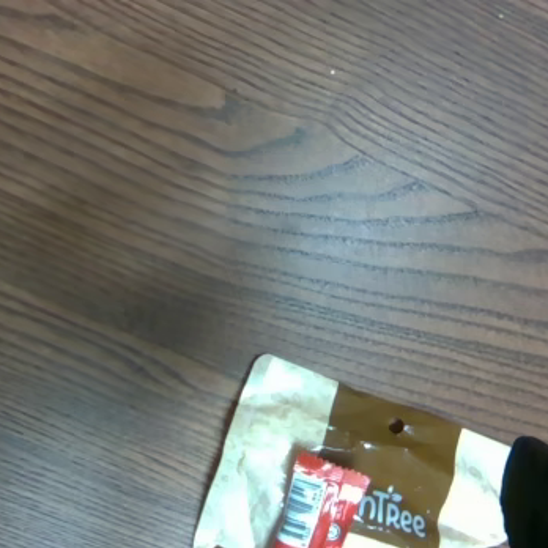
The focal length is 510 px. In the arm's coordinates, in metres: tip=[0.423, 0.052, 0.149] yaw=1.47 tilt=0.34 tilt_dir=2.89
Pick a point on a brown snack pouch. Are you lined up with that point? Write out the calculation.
Brown snack pouch: pixel (433, 465)
Spot straight below the gripper: (209, 315)
Gap right in the image ≈ 0.113 m
Gap up in the image ≈ -0.075 m
Image right, in the arm's axes = (cos(yaw), sin(yaw)) = (cos(1.47), sin(1.47)) = (0.101, 0.995)
Image up, in the arm's axes = (-sin(yaw), cos(yaw)) = (-0.995, 0.101)
Move = gap right × image right + gap up × image up = 0.113 × (0.101, 0.995) + (-0.075) × (-0.995, 0.101) = (0.086, 0.105) m
Goal = tip + move = (0.423, 0.052) + (0.086, 0.105) = (0.509, 0.157) m
Length of the move = √(0.086² + 0.105²) = 0.136 m
Lined up (within 0.02 m)? 0.136 ≥ 0.02, so no
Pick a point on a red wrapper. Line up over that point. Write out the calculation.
Red wrapper: pixel (328, 487)
Spot straight below the gripper: (209, 315)
Gap right in the image ≈ 0.054 m
Gap up in the image ≈ -0.073 m
Image right, in the arm's axes = (cos(yaw), sin(yaw)) = (cos(1.47), sin(1.47)) = (0.101, 0.995)
Image up, in the arm's axes = (-sin(yaw), cos(yaw)) = (-0.995, 0.101)
Move = gap right × image right + gap up × image up = 0.054 × (0.101, 0.995) + (-0.073) × (-0.995, 0.101) = (0.078, 0.046) m
Goal = tip + move = (0.423, 0.052) + (0.078, 0.046) = (0.501, 0.098) m
Length of the move = √(0.078² + 0.046²) = 0.091 m
Lined up before the move (within 0.02 m)? 0.091 ≥ 0.02, so no
